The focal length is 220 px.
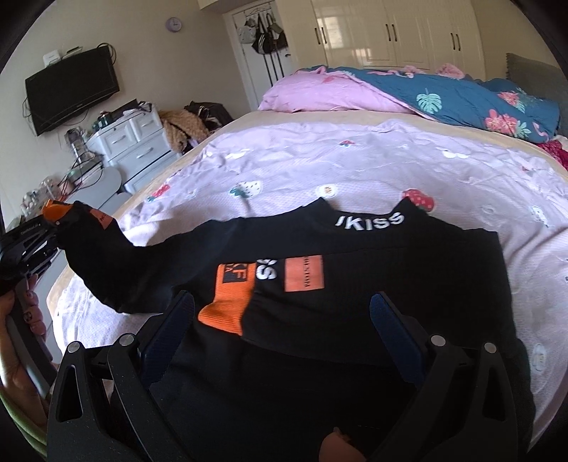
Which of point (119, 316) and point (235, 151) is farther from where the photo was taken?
point (235, 151)

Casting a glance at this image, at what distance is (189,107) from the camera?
1.779m

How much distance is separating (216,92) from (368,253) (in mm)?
2913

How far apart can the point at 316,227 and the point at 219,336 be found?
0.582ft

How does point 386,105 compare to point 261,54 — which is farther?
point 261,54

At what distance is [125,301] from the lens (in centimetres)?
24.0

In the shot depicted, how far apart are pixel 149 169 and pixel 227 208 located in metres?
1.304

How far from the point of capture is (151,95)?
145.8cm

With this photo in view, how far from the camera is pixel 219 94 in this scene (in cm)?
235.7

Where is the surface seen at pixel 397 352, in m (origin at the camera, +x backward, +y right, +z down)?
(-0.075, 0.050, 0.051)

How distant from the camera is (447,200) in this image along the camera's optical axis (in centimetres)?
27.8

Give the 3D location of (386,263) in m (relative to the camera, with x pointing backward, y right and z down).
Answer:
(-0.215, 0.112, 0.033)

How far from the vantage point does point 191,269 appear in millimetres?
269

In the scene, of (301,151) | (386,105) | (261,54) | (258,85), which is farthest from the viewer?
(258,85)

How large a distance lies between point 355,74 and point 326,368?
119.4cm

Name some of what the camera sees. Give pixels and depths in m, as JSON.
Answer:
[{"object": "lilac quilt", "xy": [355, 171], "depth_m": 0.394}, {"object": "small black sweater", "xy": [372, 284], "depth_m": 0.201}]

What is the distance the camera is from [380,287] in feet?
0.640

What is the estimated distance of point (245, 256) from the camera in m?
0.269
